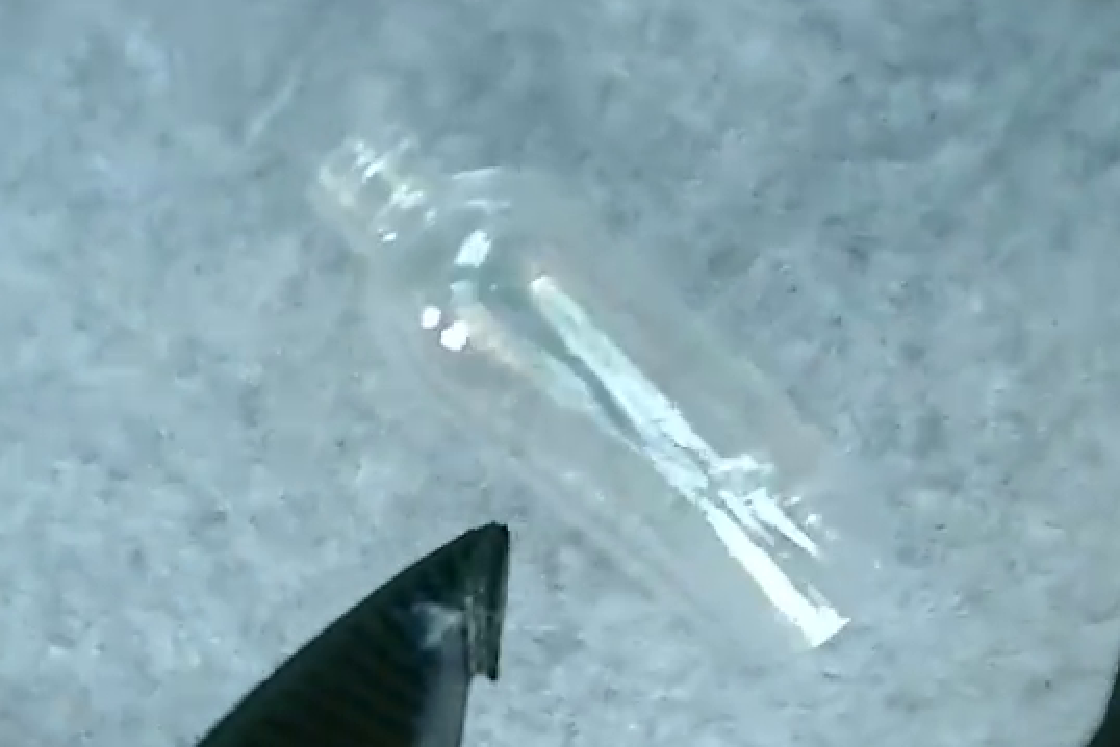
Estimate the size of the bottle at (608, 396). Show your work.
Physical span ≈ 14.5 cm
Edges: (337, 146), (850, 619)
Span in the image = √((850 − 337)² + (619 − 146)²) = 698 px
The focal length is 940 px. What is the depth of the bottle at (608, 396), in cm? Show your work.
Distance from the camera = focal length × physical span ÷ span in the image = 940 × 14.5 ÷ 698 = 19.5 cm
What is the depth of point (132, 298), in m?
0.177
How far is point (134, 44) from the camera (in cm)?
15.6
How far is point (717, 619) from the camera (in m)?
0.210
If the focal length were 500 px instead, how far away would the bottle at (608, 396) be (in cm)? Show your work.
Distance from the camera = focal length × physical span ÷ span in the image = 500 × 14.5 ÷ 698 = 10.4 cm
